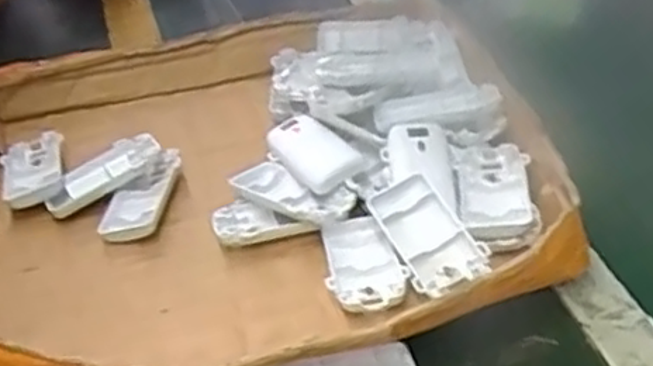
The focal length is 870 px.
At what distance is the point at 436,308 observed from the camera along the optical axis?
0.496 m

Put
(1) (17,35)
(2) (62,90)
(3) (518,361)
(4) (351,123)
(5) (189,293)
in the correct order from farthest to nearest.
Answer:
(1) (17,35) → (2) (62,90) → (4) (351,123) → (5) (189,293) → (3) (518,361)

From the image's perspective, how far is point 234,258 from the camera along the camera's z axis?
60.9cm

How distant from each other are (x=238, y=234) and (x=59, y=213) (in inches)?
5.47

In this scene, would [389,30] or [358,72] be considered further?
[389,30]

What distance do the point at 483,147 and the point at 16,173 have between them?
0.357m

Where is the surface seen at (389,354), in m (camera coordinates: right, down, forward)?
(0.038, 0.103, 0.520)

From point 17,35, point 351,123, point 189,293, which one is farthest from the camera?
point 17,35

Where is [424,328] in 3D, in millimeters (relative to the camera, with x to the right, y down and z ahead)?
(57, 85, 504)

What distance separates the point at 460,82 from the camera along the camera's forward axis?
68.0 cm

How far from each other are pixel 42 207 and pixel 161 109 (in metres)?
0.163

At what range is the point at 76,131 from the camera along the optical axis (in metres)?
0.758

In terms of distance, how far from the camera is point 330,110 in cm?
64.0

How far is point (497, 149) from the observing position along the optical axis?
2.052 ft

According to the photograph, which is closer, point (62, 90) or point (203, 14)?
point (62, 90)

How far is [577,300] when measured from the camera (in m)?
0.549

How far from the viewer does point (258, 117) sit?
77.2 cm

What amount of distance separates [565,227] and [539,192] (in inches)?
2.49

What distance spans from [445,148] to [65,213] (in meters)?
0.285

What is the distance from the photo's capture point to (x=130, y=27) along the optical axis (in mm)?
948

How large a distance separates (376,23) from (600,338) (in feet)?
1.194

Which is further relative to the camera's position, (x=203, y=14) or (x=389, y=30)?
(x=203, y=14)

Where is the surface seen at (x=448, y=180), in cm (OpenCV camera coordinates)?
(8.4, -0.1, 59.9)
